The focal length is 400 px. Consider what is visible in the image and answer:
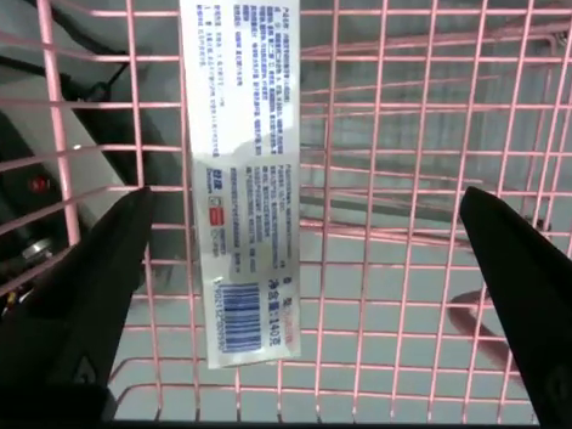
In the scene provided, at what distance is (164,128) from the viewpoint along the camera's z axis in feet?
2.710

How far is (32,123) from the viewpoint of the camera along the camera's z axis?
0.590 meters

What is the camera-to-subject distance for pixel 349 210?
0.823 meters

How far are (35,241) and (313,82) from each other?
557 mm

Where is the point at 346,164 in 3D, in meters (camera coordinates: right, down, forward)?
(0.118, -0.097, 0.803)

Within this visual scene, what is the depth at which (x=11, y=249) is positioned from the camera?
26.69 inches

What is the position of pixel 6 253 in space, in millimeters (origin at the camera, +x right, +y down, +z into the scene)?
(-479, 67, 677)

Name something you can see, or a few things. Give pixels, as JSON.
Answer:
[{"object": "toothpaste box", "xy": [239, 178]}]

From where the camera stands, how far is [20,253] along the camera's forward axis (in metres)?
0.674

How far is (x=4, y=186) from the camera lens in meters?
0.625

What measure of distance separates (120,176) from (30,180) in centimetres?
14.1

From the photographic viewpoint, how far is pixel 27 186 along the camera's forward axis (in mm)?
615

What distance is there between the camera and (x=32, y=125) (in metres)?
0.590
